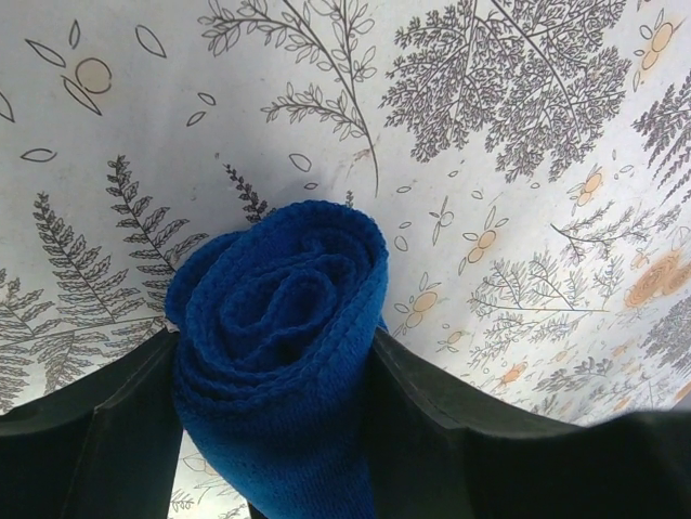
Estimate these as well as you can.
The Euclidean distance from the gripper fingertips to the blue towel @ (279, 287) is 2.5 centimeters.
